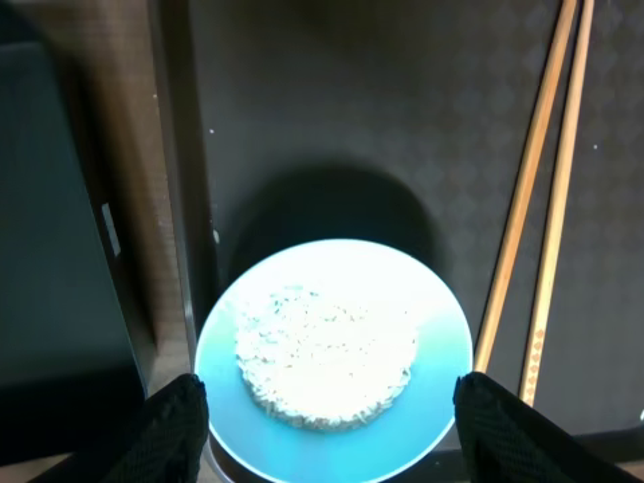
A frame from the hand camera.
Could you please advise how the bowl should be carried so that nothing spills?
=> Keep it level and steady.
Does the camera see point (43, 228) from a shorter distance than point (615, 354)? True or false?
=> True
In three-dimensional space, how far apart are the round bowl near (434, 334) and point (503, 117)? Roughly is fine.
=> Approx. 11 cm
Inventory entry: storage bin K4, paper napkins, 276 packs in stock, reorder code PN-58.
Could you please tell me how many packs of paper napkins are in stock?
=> 276 packs
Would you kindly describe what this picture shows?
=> Seen from above, a light blue bowl of what looks like rice with dark specks sits between two black gripper fingers, with a pair of wooden chopsticks to the right on a dark tray.
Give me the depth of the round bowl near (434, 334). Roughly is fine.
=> Approx. 21 cm
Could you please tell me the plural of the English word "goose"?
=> Geese
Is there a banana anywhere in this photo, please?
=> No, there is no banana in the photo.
